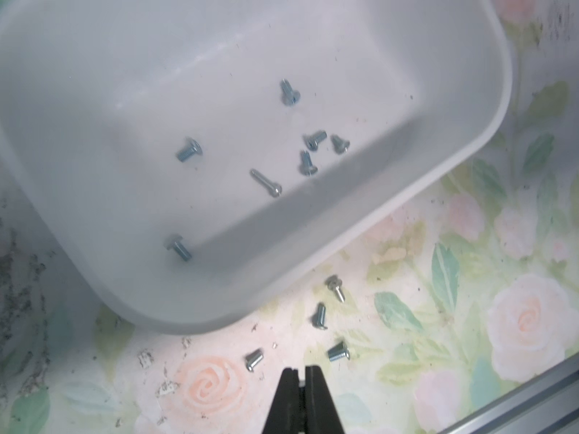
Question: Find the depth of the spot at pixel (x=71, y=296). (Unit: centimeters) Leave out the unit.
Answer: 16.7

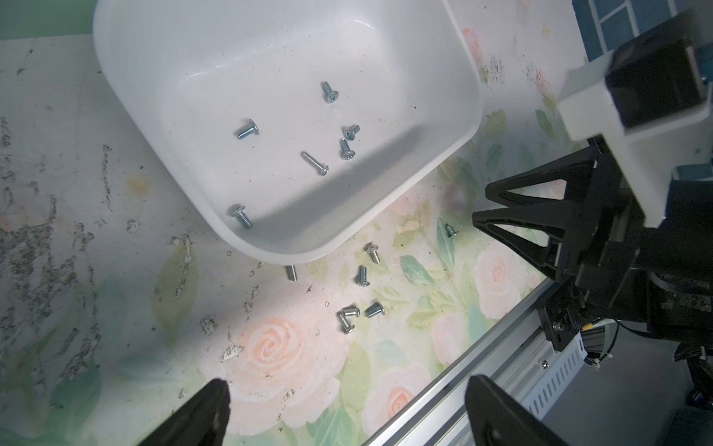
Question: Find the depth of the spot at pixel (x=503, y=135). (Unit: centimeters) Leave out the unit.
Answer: 33.5

